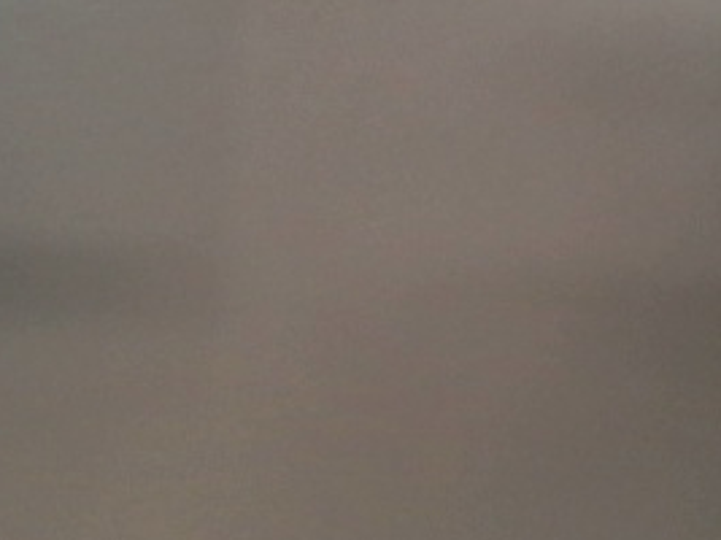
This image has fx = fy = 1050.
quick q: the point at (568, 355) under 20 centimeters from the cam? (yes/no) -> no
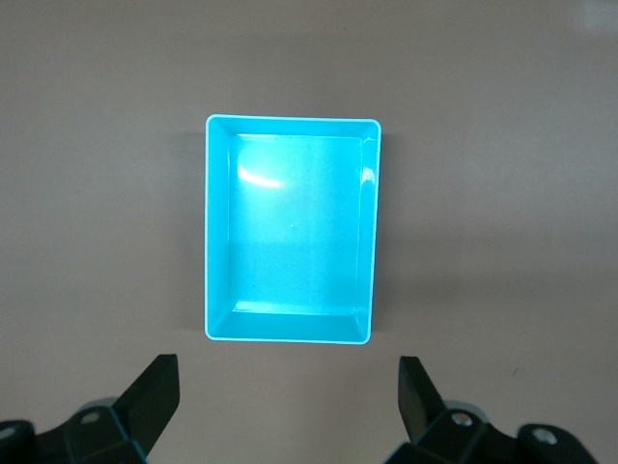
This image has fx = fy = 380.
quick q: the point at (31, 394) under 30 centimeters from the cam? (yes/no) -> no
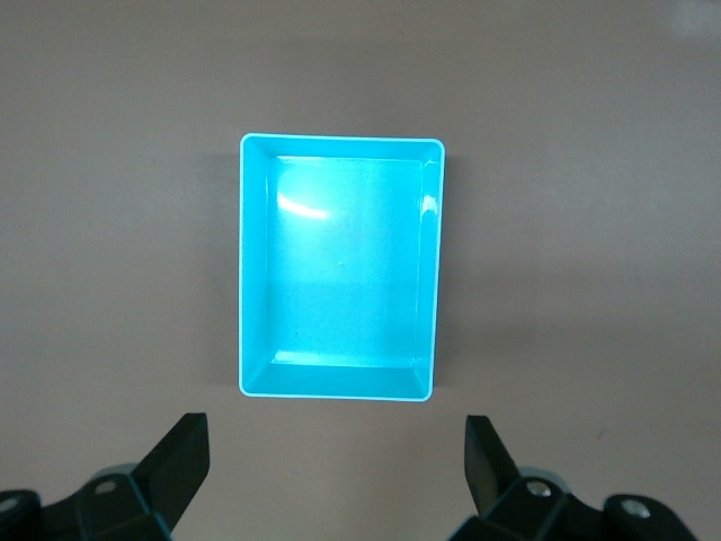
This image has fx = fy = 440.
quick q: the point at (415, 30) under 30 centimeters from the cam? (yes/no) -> no
